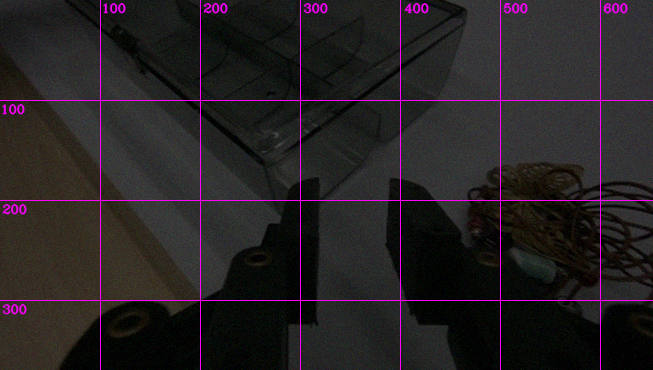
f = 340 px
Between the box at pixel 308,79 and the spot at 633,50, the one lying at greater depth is the spot at 633,50.
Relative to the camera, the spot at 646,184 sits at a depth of 15.2 cm.
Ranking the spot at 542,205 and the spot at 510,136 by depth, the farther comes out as the spot at 510,136.
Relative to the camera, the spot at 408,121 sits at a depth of 17.6 cm.
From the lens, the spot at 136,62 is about 14.6 cm away.
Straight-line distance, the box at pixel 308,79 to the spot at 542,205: 12.1 cm.
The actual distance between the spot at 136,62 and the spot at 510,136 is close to 18.3 cm.
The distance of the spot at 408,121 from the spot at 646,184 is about 11.0 cm.
